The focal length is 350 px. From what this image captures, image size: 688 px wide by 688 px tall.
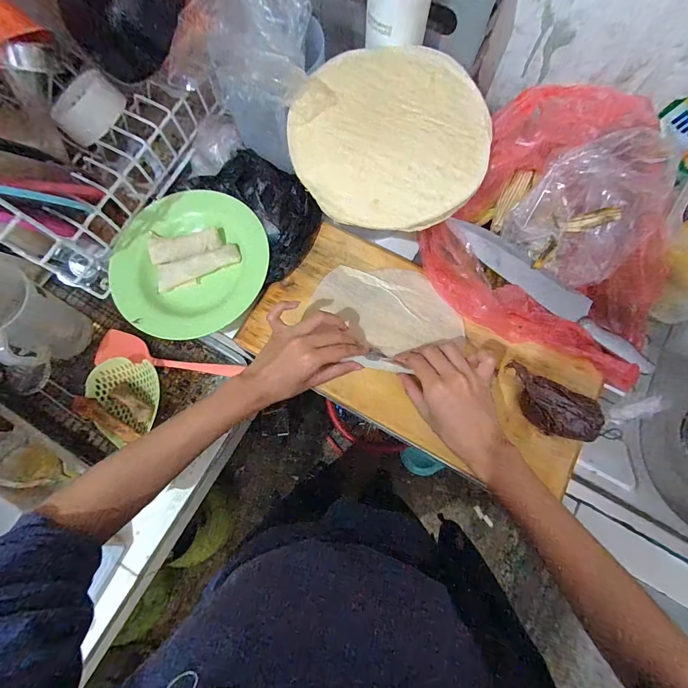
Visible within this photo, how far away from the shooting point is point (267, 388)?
36.5cm

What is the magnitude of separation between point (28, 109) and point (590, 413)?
0.726 meters

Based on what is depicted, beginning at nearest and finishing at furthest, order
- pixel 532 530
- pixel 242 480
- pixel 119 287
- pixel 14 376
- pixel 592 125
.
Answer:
pixel 532 530 → pixel 592 125 → pixel 119 287 → pixel 14 376 → pixel 242 480

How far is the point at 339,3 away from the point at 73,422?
733 millimetres

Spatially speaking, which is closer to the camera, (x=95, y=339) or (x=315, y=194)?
(x=315, y=194)

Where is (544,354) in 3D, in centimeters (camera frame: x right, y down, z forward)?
(23.1, 1.3, 41.1)

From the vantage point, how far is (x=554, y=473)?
380mm

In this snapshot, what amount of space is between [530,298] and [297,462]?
103.5 cm

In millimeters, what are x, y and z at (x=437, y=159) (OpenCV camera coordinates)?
(90, -177, 341)

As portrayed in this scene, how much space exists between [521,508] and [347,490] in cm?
100.9

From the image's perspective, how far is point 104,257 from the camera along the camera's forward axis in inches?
17.78

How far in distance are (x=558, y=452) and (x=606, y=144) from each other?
0.977 ft

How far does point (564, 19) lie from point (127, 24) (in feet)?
1.613

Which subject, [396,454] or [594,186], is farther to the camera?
[396,454]

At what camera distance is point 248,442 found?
1201mm

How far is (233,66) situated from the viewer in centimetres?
40.7

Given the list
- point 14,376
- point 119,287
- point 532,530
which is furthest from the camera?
point 14,376

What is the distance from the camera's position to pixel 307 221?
45.2cm

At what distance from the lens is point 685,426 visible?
1.798ft

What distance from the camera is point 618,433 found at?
0.398 m

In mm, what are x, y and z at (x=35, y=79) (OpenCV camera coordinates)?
(-363, -311, 417)

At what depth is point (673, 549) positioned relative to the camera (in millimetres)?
382

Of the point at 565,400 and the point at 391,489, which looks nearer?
the point at 565,400
